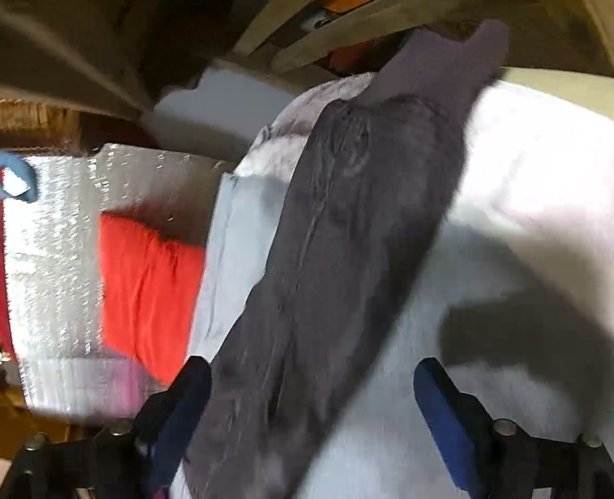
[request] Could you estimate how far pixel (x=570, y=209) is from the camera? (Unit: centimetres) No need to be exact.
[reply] 11
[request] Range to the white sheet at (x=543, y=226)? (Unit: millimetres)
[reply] 124
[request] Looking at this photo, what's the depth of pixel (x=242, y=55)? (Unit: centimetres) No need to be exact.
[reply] 66
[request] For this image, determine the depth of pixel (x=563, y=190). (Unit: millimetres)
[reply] 117
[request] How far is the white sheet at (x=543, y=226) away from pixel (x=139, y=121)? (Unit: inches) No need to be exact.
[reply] 31
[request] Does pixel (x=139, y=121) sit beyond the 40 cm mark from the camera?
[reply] Yes.
